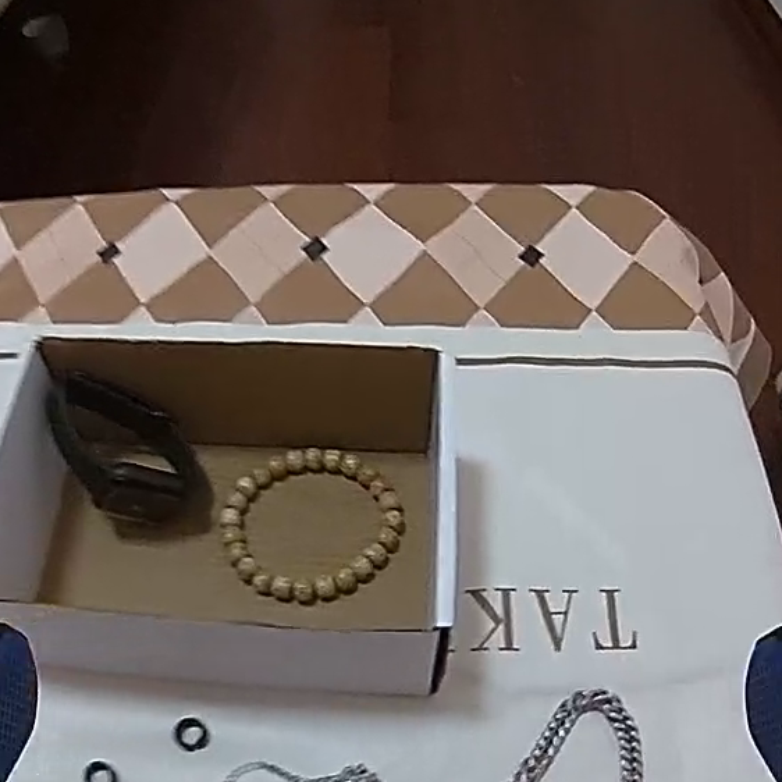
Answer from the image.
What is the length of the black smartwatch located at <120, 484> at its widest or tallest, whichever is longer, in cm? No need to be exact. close to 8 cm
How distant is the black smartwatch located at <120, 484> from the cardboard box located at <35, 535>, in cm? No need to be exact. roughly 5 cm
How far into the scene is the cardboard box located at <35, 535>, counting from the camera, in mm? Somewhere near 348 mm.
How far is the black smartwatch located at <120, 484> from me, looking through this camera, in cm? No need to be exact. About 34 cm.
